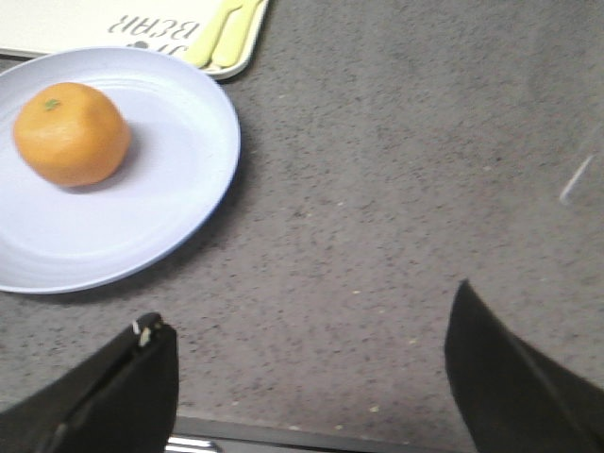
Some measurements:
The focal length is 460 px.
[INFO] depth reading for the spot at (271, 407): 0.266 m
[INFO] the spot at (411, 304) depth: 0.300 m
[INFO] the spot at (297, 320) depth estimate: 0.294 m
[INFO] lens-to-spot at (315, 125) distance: 0.388 m
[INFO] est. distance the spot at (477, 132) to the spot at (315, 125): 0.133 m
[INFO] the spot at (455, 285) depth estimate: 0.308 m
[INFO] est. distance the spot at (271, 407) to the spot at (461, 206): 0.195 m
